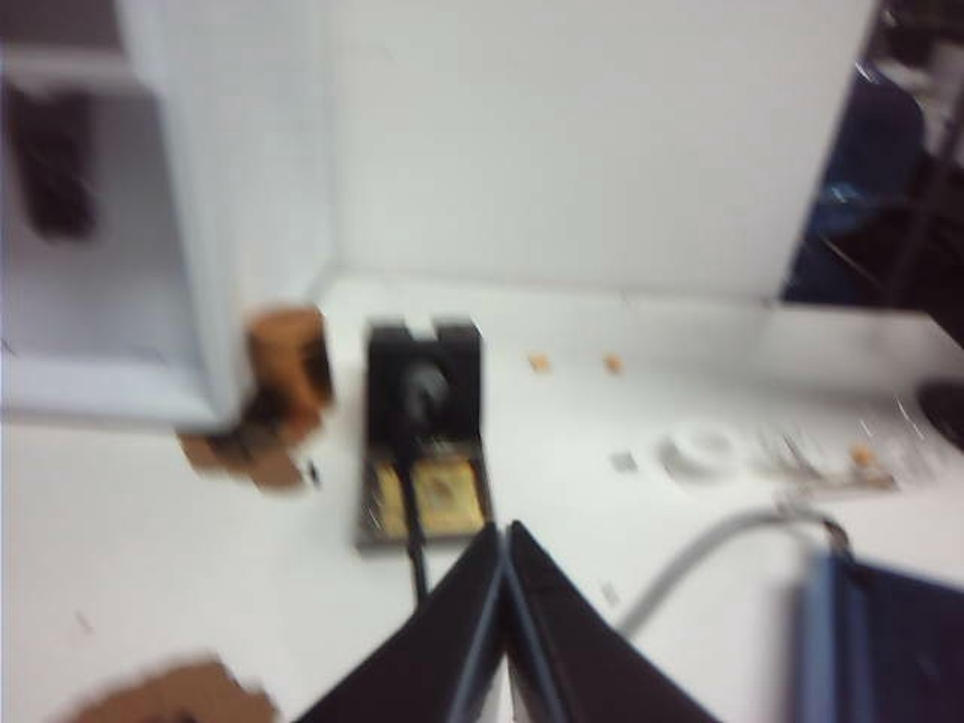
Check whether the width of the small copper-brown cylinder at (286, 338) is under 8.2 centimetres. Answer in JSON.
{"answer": true}
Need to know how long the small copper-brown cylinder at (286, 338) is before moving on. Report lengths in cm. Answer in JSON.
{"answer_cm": 6.4}
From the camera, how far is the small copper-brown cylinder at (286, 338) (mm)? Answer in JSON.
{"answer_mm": 408}
